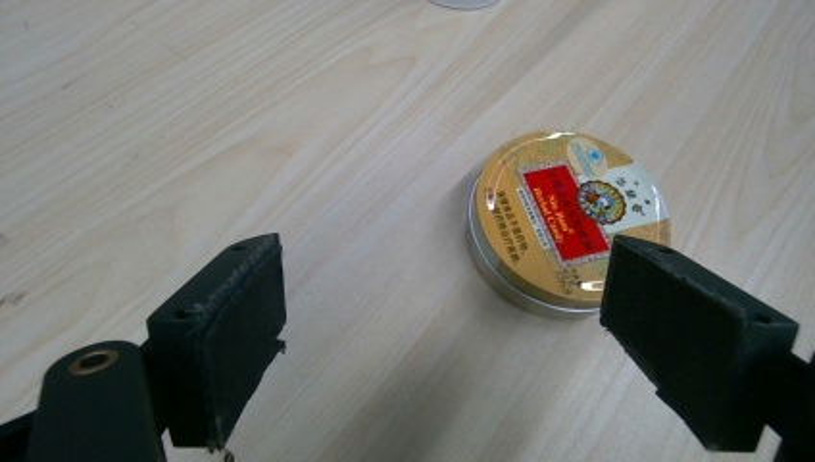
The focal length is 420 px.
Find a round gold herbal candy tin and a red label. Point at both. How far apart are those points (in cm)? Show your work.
Round gold herbal candy tin: at (564, 193), depth ~ 15.1 cm
Red label: at (575, 231), depth ~ 14.5 cm
Difference in the image plane ~ 1.4 cm
Depth difference = 15.1 - 14.5 = 0.6 cm
Total distance = sqrt(difference in the image plane**2 + depth difference**2) = sqrt(1.4**2 + 0.6**2) = 1.5 cm
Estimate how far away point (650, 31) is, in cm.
23.0
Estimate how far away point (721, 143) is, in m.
0.197
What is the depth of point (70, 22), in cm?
21.5
